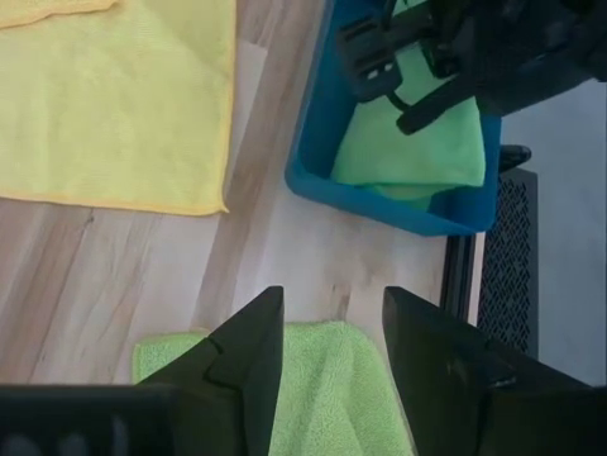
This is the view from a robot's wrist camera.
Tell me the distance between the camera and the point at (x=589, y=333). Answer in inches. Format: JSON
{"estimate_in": 59.4}
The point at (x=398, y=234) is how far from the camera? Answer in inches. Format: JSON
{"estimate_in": 16.0}
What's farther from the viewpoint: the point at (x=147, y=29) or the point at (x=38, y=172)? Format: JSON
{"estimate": "point at (x=147, y=29)"}
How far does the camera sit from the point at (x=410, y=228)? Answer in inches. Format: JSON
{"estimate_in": 15.6}
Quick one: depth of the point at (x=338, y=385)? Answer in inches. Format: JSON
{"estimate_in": 13.7}
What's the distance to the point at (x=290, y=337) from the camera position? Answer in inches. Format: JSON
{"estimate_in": 13.7}
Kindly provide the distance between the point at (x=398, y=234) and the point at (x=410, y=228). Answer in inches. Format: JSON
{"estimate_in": 0.5}
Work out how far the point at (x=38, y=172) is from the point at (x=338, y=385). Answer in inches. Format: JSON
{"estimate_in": 11.6}
